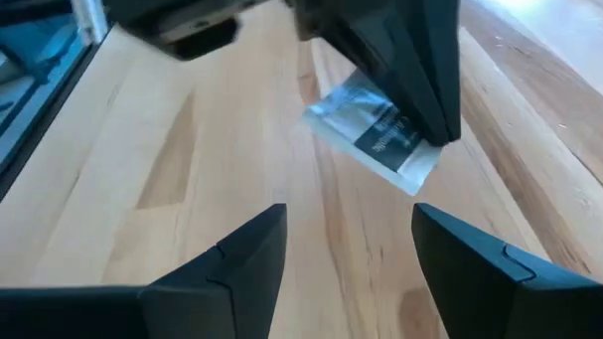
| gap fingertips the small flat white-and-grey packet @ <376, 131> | 1.5 inches. |
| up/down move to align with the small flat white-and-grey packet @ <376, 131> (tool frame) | Up by 0.8 inches. |
